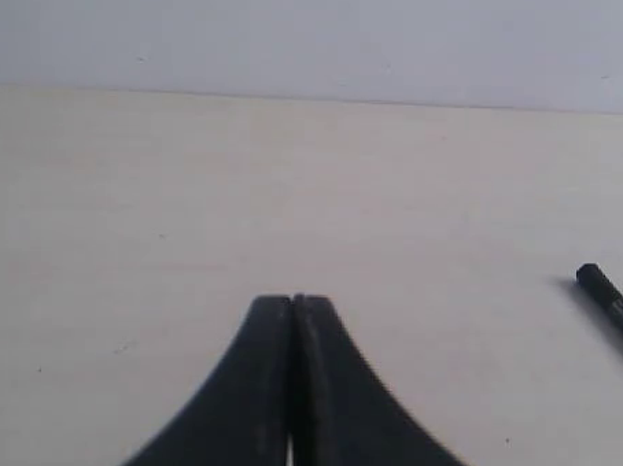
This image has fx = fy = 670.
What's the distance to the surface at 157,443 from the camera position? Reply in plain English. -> From where the picture was taken, the surface at 157,443 is about 2.9 in away.
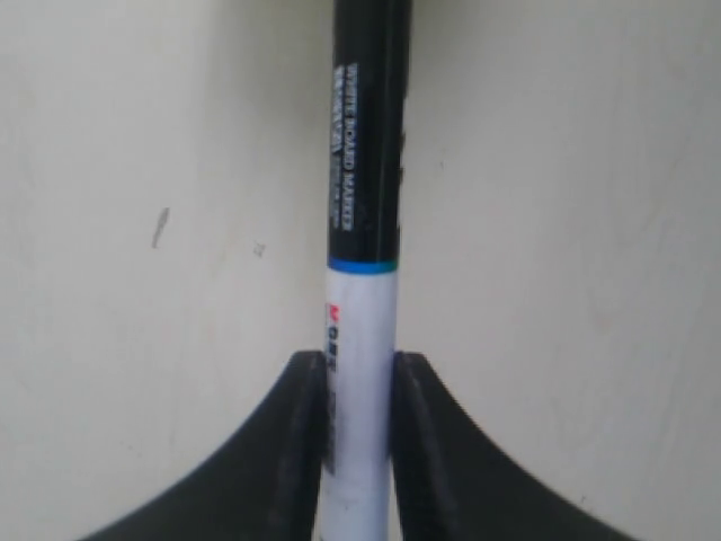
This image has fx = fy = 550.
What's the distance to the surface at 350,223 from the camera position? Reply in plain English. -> From where the picture was taken, the surface at 350,223 is about 4.1 in away.
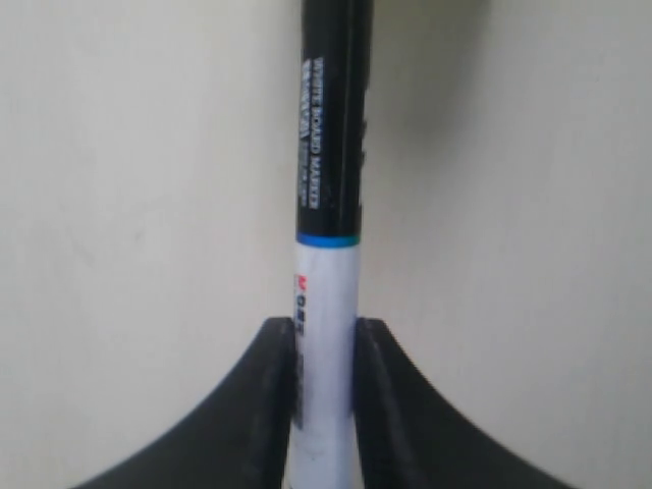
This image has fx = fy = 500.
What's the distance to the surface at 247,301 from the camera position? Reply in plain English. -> From where the picture was taken, the surface at 247,301 is about 6.4 in away.
